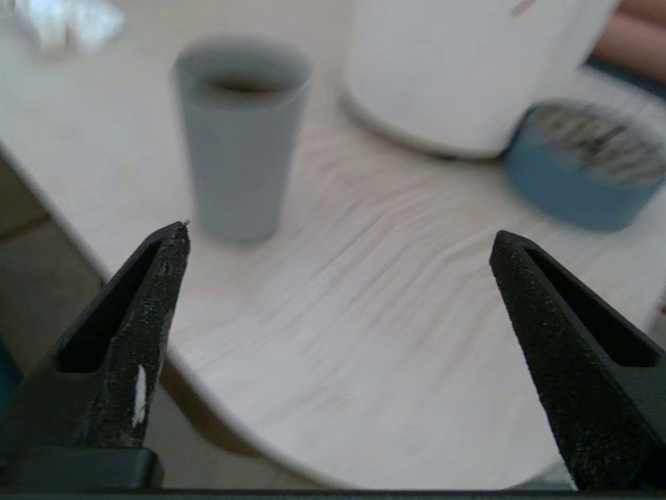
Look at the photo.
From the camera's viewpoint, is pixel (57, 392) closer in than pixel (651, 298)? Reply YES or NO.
YES
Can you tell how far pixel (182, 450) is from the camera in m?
Looks like 0.817m.
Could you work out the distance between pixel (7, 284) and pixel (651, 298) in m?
Estimated: 1.325m.
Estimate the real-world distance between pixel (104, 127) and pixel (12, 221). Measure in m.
Around 1.040m.
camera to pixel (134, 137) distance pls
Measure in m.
Pixel (134, 137) sits about 0.380m away.
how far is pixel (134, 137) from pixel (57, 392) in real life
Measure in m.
They're about 0.356m apart.
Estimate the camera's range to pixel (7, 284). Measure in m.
I'd estimate 1.108m.
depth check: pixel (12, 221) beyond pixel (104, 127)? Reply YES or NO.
YES
